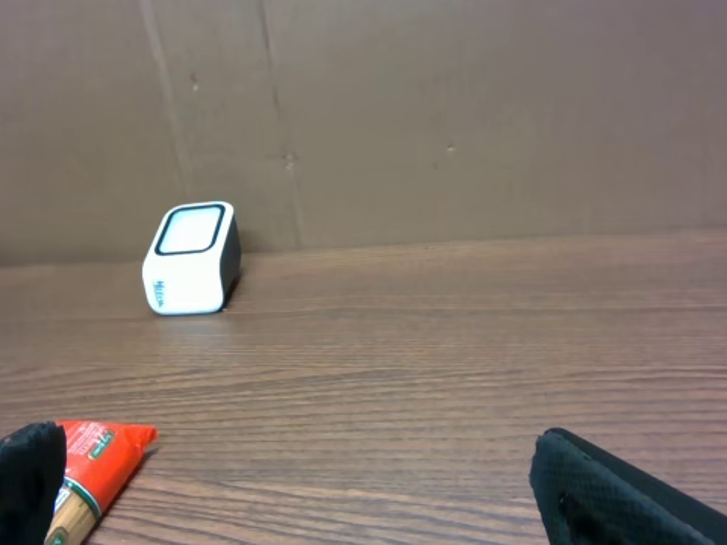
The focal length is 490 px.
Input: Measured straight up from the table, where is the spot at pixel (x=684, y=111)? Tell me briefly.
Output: Its height is 13.0 cm.
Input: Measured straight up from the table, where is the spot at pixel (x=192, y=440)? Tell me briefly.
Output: It's 0.0 cm up.
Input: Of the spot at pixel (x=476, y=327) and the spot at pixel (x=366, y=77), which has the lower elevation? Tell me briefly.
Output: The spot at pixel (x=476, y=327) is lower.
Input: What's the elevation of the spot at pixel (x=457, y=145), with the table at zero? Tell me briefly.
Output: Its height is 11.7 cm.
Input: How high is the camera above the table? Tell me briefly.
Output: The camera is at 25.6 cm.
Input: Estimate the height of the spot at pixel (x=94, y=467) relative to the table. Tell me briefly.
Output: Its height is 2.9 cm.
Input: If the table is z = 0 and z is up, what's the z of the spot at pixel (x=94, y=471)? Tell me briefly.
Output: Its height is 2.8 cm.
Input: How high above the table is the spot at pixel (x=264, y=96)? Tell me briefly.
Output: It's 19.7 cm up.
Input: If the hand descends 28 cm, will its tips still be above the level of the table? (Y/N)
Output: N
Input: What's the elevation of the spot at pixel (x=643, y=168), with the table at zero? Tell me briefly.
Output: It's 7.5 cm up.
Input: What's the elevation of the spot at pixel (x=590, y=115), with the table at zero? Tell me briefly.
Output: Its height is 13.6 cm.
